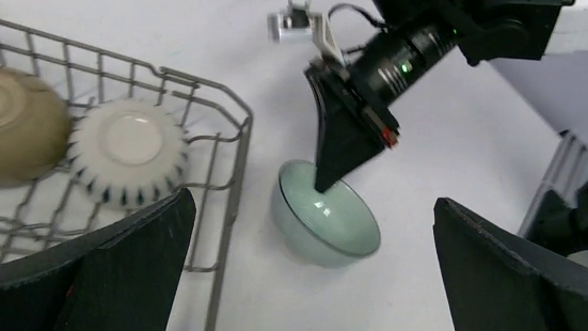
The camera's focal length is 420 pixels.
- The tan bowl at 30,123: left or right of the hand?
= left
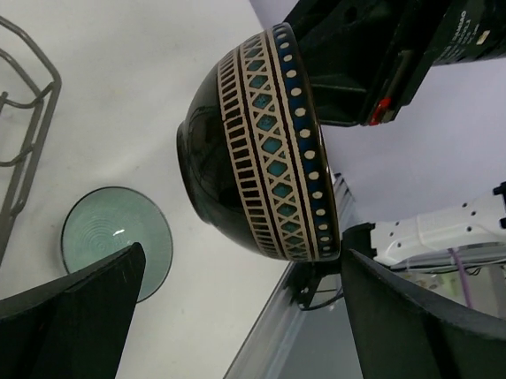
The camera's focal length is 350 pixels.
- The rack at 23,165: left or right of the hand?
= left
